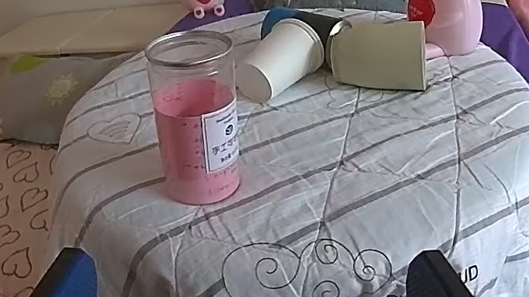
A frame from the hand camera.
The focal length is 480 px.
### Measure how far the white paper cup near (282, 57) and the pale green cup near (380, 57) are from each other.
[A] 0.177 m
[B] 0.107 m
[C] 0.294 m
B

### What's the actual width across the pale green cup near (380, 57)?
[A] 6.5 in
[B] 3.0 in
B

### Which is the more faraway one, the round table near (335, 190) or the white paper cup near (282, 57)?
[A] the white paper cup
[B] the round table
A

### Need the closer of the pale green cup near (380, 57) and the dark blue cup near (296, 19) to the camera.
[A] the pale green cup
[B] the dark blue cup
A

